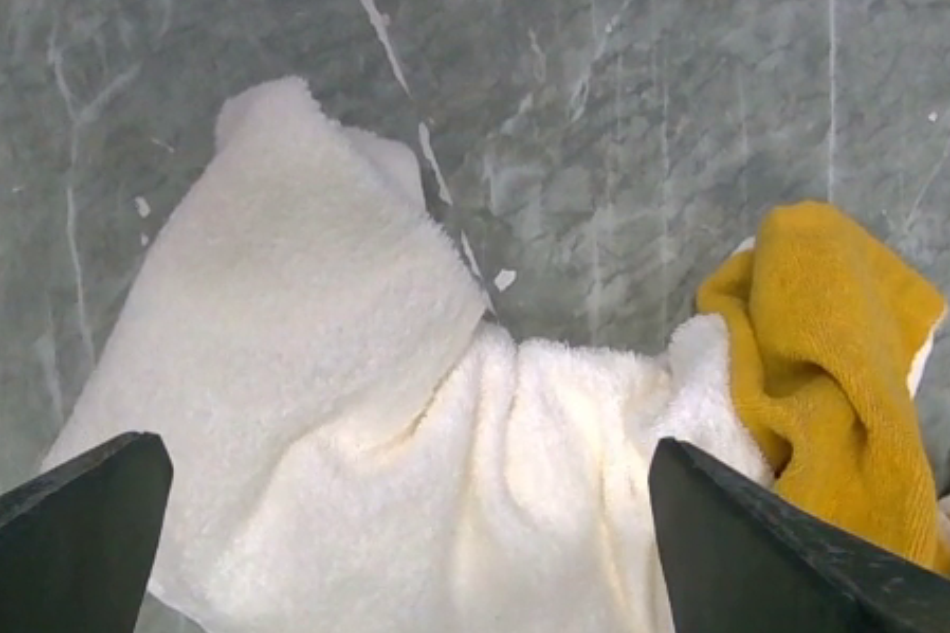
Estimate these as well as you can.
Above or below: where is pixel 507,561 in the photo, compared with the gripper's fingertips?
Below.
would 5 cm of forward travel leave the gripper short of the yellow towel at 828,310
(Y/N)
Y.
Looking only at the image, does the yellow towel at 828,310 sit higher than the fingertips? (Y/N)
Y.
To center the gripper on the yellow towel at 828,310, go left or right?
right
